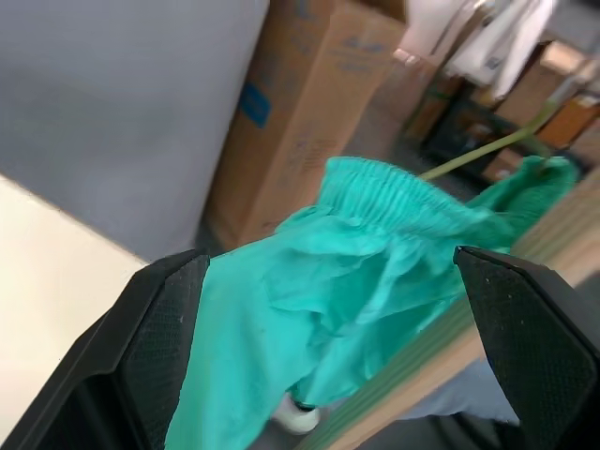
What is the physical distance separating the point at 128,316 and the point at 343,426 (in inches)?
11.83

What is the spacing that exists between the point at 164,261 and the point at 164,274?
0.033ft

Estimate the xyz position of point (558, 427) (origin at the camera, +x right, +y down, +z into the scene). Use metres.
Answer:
(0.047, 0.036, 0.065)

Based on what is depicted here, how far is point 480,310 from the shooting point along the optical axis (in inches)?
3.74

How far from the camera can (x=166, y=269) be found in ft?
0.270

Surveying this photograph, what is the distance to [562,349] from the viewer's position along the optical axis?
66 mm

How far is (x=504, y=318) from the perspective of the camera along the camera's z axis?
3.29 inches

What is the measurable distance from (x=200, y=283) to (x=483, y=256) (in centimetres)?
7.6

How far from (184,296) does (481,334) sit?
7.6 cm

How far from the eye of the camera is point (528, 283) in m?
0.075

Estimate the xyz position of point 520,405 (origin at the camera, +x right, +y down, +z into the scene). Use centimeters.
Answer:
(4.7, 3.8, 7.6)

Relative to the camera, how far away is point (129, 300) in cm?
7.1

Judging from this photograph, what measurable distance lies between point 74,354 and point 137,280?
0.019 meters

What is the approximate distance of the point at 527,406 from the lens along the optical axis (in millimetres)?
74

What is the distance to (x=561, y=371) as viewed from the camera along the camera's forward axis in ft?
0.215

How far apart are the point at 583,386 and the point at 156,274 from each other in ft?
0.265

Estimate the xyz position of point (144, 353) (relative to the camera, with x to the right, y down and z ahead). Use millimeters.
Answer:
(-27, 23, 66)

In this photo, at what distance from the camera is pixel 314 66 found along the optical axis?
0.948 metres
